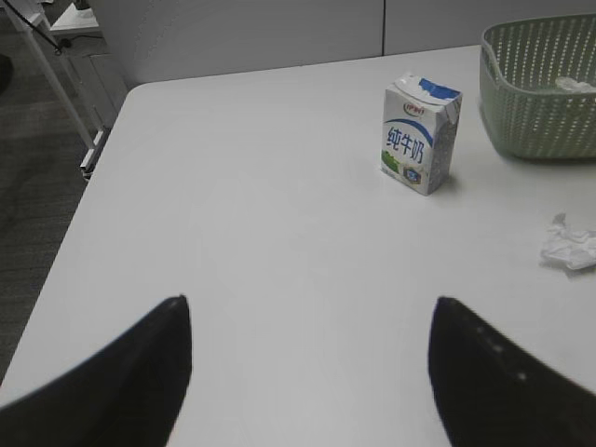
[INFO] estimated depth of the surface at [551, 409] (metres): 0.07
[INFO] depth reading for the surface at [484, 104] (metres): 0.51
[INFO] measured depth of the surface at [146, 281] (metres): 0.42
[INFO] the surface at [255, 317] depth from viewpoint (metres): 0.39
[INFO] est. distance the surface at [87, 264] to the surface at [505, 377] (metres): 0.43
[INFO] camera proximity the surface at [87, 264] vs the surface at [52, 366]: surface at [52, 366]
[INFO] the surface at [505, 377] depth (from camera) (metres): 0.08
